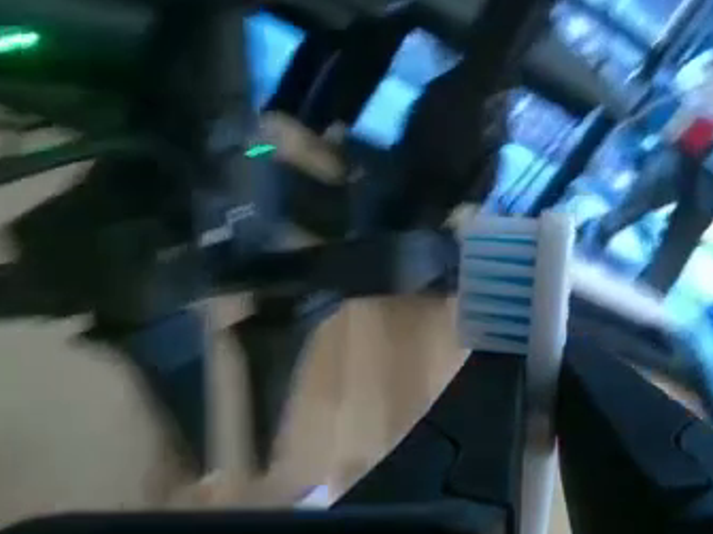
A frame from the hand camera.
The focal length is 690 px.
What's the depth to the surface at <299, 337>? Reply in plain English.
The surface at <299, 337> has a depth from the camera of 288 millimeters.
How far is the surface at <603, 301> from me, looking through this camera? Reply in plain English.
The camera depth at the surface at <603, 301> is 744 millimeters.
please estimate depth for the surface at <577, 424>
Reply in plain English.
The surface at <577, 424> lies at roughly 80 millimeters from the camera.
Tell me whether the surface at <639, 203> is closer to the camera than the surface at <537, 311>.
Nope.
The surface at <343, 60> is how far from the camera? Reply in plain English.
Relative to the camera, the surface at <343, 60> sits at a depth of 941 millimeters.
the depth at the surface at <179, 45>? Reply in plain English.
Measured from the camera, the surface at <179, 45> is 250 millimeters away.
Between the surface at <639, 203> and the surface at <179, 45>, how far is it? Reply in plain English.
A string stretched from the surface at <179, 45> to the surface at <639, 203> would measure 3061 millimeters.
